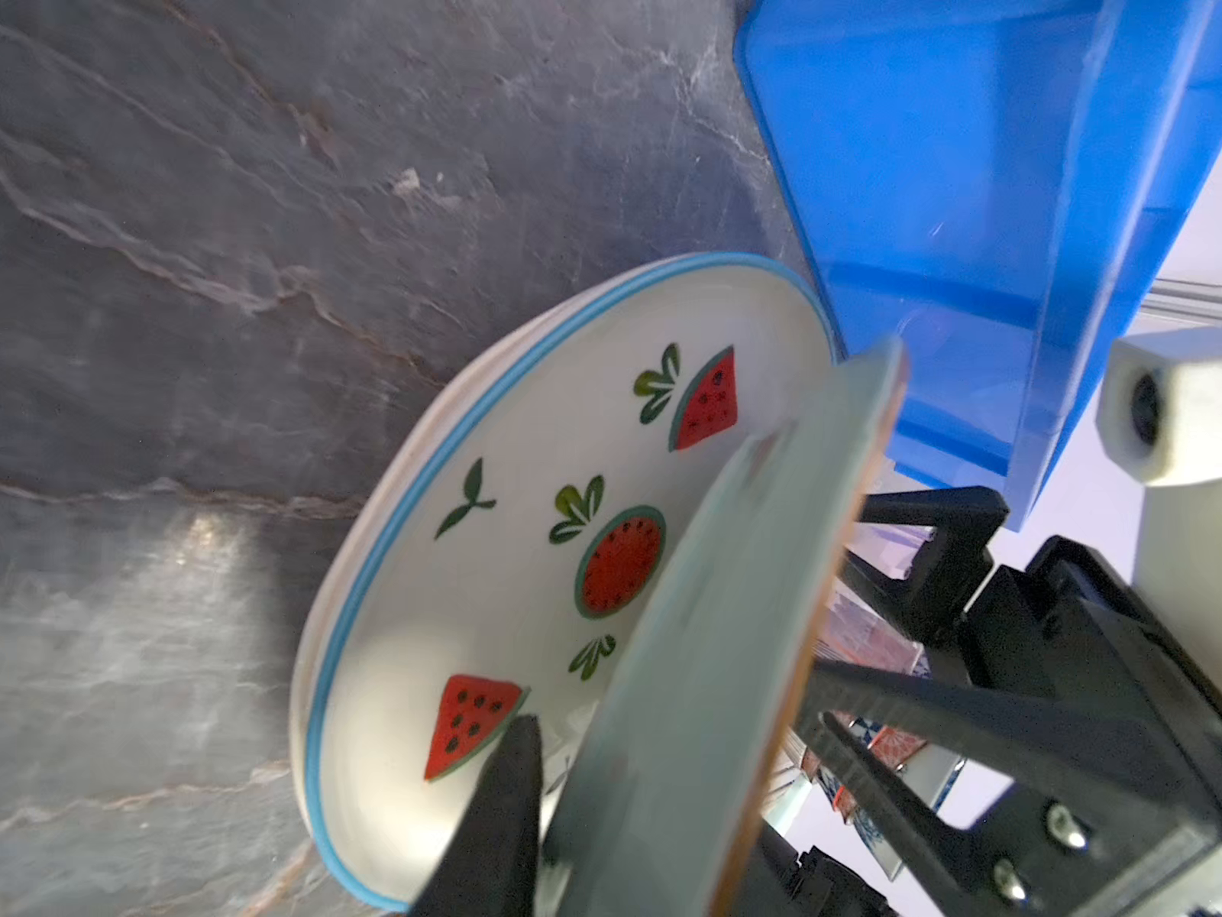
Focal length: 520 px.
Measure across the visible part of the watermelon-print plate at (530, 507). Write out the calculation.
Physical span ≈ 15.5 cm
Edges: (328, 865), (712, 254)
Apparent span = √((712 − 328)² + (865 − 254)²) = 722 px
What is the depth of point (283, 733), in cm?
13.3
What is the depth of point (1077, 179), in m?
0.12
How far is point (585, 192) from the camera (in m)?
0.14
